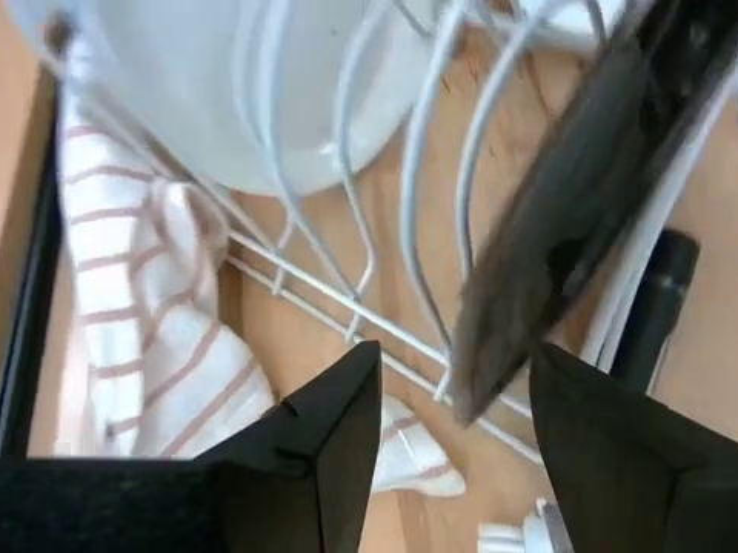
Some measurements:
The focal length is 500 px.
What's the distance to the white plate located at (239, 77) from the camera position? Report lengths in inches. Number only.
10.8
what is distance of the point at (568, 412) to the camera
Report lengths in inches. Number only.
3.1
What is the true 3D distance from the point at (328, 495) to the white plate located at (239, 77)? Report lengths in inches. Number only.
10.2
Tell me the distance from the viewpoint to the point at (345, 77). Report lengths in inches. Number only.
13.1
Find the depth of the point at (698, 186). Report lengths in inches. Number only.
10.9
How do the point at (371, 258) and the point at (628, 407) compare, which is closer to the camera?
point at (628, 407)
